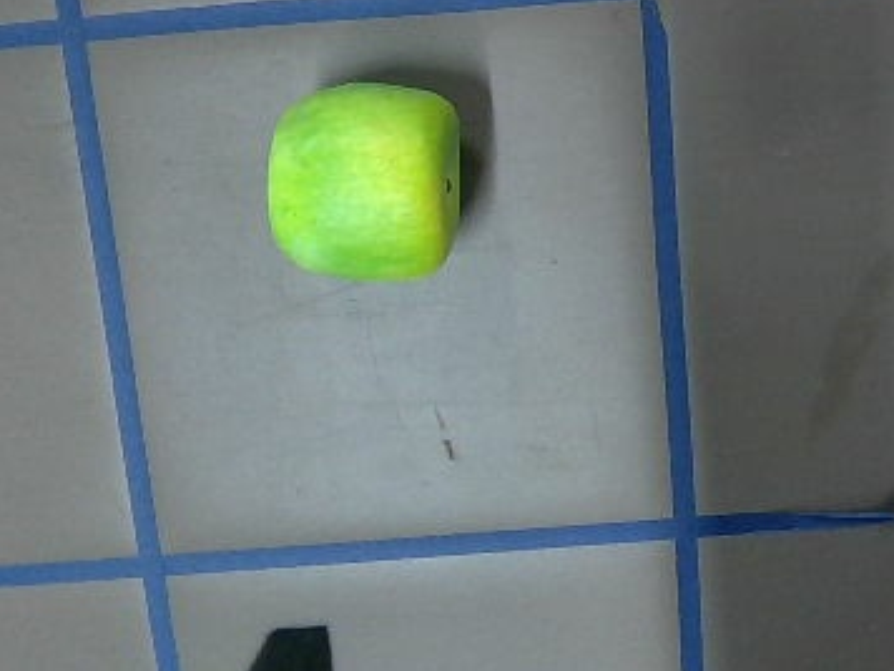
the green apple side relative to gripper (left/right): left
TCP advance needed to reach the green apple (metres): 0.262
